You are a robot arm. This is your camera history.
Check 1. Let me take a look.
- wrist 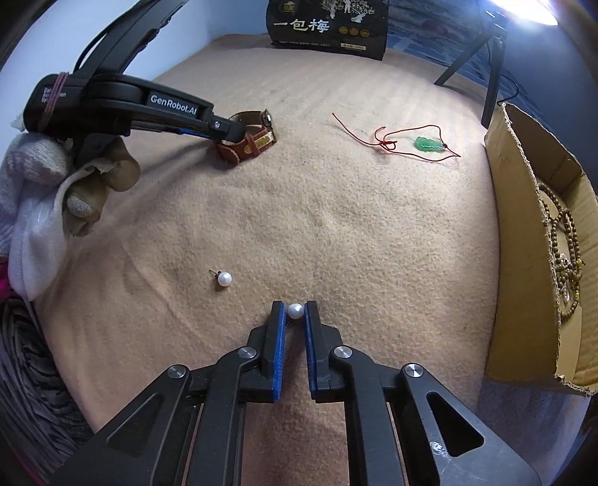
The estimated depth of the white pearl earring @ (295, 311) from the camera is 4.7in.
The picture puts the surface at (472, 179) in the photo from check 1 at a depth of 6.1in.
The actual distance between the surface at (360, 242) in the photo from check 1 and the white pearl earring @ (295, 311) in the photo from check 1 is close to 2.3in.
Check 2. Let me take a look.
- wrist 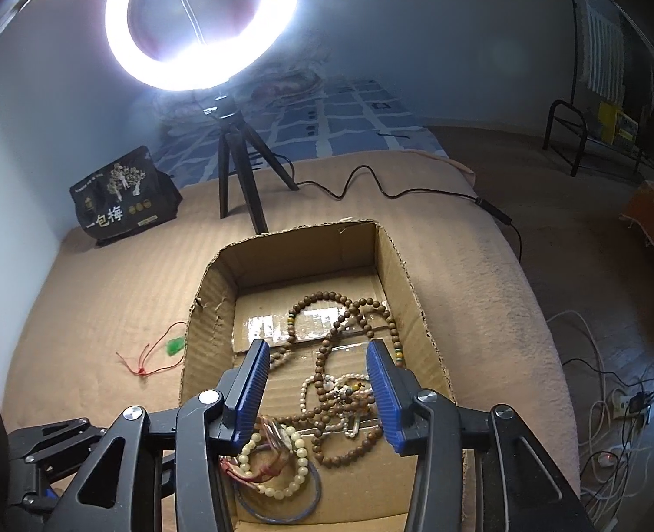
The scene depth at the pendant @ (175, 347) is 9.9in.
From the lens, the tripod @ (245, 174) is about 12.3in away.
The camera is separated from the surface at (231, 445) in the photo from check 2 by 2.4in.
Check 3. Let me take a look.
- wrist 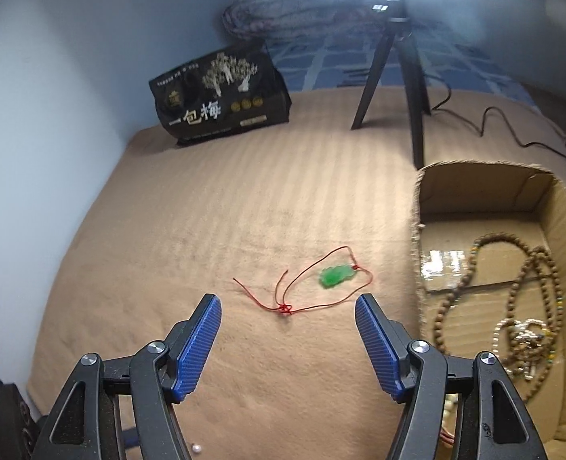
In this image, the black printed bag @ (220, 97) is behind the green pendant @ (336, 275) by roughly 5.9in.
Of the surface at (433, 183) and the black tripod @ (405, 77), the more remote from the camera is the black tripod @ (405, 77).
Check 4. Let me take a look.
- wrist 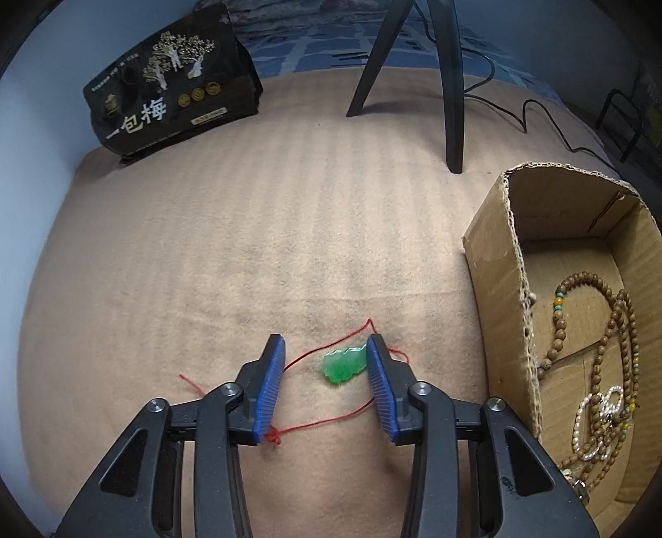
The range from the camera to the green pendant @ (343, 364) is 4.9in.
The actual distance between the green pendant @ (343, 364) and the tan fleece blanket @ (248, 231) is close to 4.3in.
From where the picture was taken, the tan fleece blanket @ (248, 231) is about 6.7in away.
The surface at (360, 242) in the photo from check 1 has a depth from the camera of 5.5in.
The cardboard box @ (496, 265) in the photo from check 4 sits 3.4in from the camera.
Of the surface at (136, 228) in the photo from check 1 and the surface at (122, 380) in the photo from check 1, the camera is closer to the surface at (122, 380) in the photo from check 1.
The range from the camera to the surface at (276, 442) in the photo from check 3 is 5.7in.
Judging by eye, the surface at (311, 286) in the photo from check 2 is 10.8in from the camera.
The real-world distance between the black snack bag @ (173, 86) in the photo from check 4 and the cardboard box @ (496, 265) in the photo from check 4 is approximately 13.4in.
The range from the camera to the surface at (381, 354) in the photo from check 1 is 4.3in.
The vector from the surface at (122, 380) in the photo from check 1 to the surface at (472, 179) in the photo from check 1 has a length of 12.9in.
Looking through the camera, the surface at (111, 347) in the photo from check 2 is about 10.2in away.
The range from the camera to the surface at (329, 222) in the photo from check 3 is 9.8in.
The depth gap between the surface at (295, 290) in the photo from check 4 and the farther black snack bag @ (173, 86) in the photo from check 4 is 1.8in.
